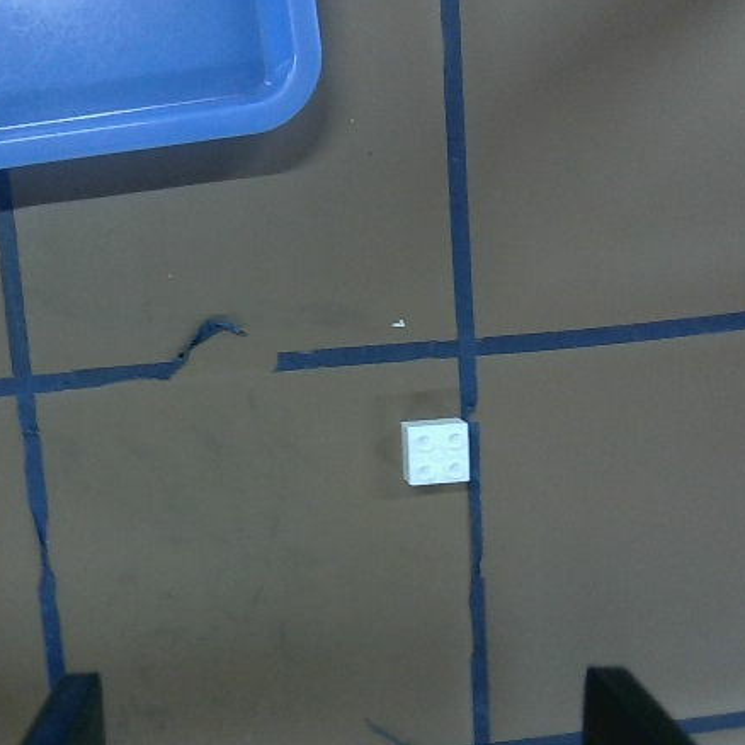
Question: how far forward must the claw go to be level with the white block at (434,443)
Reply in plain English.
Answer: The white block at (434,443) is 258 mm ahead.

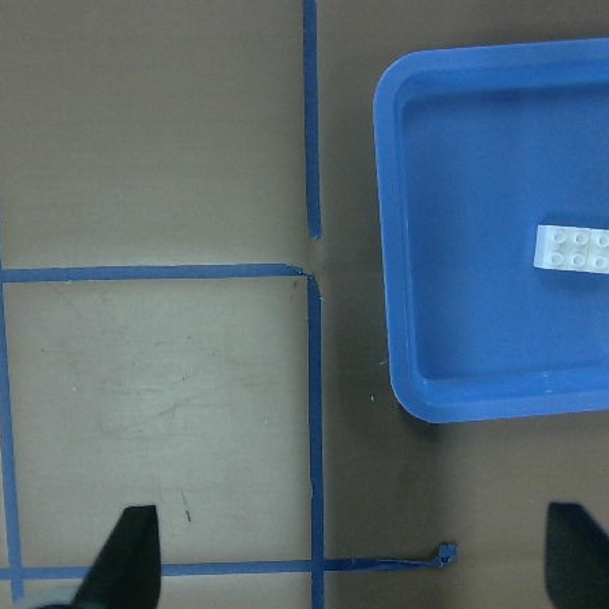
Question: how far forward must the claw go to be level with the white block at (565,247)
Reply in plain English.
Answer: The white block at (565,247) is 314 mm ahead.

